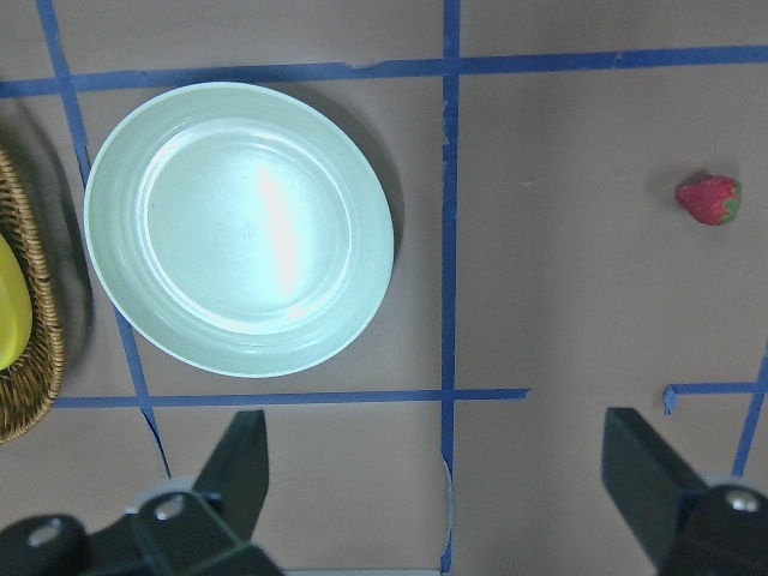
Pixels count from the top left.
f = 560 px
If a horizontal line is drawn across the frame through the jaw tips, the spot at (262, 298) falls above it.
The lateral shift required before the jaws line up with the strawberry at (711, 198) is 18 centimetres right.
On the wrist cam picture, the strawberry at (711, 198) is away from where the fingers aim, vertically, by 5 centimetres up.
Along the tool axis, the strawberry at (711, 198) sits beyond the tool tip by 20 centimetres.
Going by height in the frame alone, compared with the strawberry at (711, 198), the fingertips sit lower.
